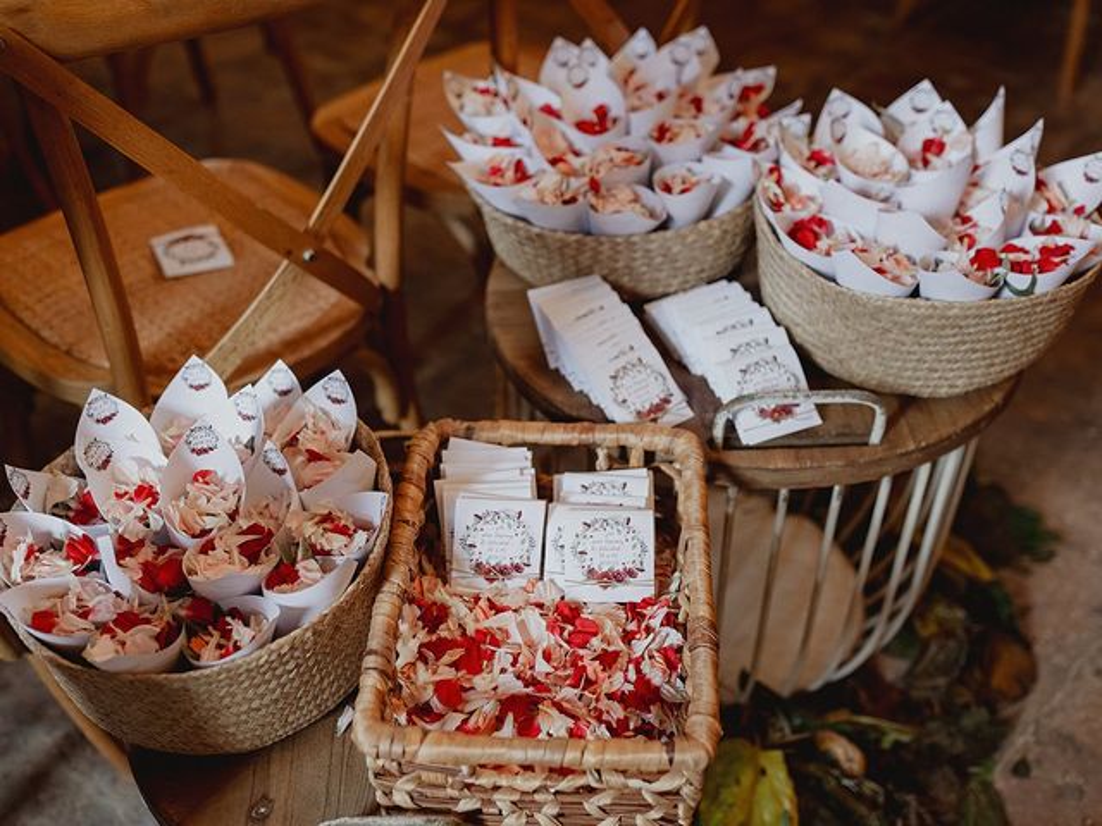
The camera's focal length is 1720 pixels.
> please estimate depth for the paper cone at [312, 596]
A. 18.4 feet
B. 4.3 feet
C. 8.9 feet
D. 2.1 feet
B
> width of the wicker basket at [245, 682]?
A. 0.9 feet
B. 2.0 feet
A
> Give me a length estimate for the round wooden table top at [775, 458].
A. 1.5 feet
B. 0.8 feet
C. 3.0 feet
A
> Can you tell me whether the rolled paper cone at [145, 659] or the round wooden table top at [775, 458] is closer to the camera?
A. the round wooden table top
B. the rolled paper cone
B
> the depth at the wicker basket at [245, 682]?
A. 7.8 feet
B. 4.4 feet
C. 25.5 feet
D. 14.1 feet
B
